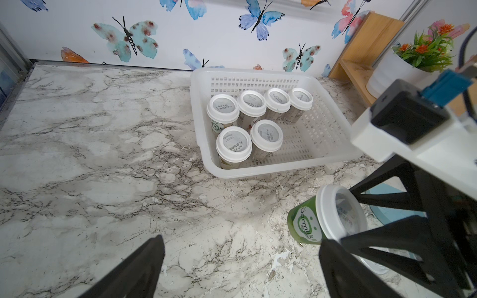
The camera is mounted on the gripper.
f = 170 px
L/R offset to the green-labelled yogurt jar at pixel (309, 224) from the tips, in cm?
=> right: 7.9 cm
if the hand moves 3 cm straight ahead, does it still fall short of the green-labelled yogurt jar at pixel (309, 224)
=> yes
